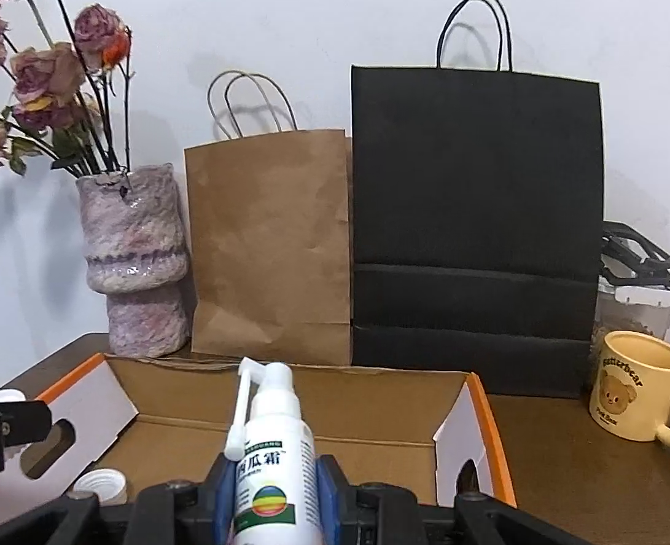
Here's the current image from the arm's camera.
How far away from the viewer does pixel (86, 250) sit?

49.7cm

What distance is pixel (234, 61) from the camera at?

53.4cm

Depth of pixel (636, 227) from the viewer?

48.9cm

